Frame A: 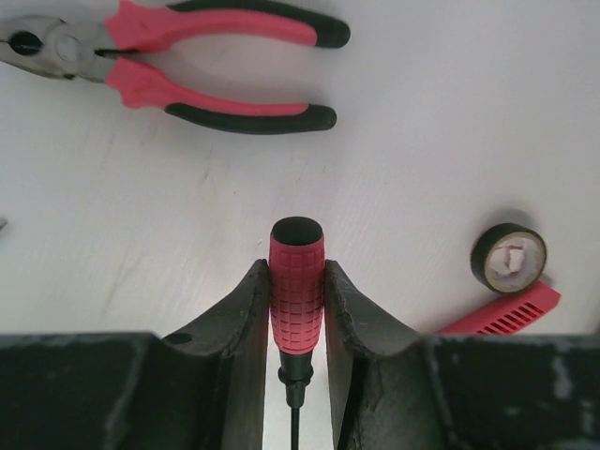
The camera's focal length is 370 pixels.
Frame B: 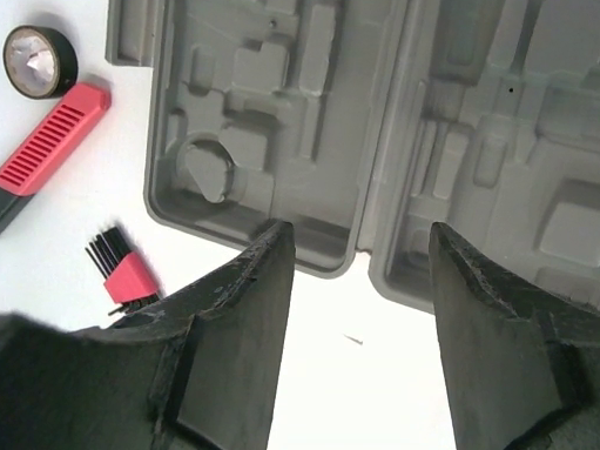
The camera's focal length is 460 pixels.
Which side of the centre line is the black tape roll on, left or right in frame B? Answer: left
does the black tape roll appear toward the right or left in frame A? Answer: right
